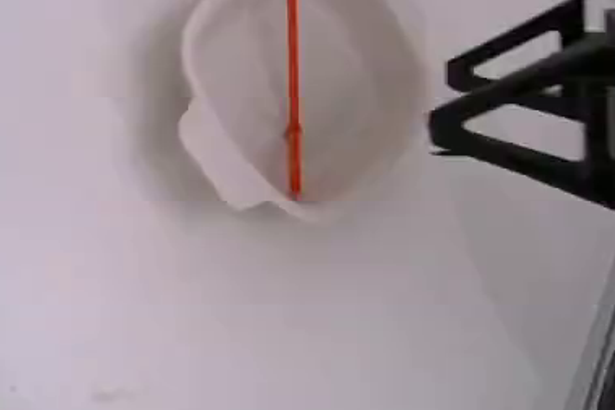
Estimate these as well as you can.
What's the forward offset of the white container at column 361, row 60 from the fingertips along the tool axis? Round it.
37 centimeters
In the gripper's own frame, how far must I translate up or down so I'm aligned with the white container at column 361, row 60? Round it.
7 centimeters down
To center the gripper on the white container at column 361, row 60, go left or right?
Right
